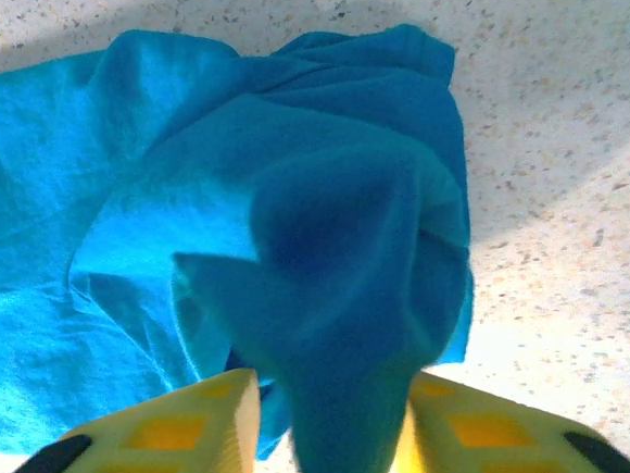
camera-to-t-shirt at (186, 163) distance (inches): 5
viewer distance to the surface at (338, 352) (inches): 4
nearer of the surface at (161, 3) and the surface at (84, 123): surface at (84, 123)
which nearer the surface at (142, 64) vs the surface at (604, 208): surface at (142, 64)
